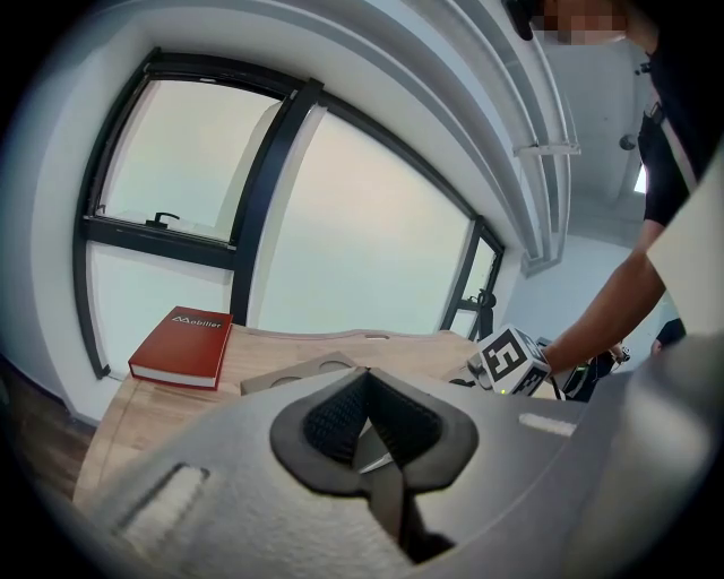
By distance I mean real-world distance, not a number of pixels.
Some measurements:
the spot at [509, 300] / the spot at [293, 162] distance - 251 cm
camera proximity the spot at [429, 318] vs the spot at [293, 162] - The spot at [293, 162]
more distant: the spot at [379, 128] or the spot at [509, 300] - The spot at [509, 300]
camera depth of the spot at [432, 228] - 121 cm
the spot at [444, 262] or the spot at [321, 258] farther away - The spot at [444, 262]
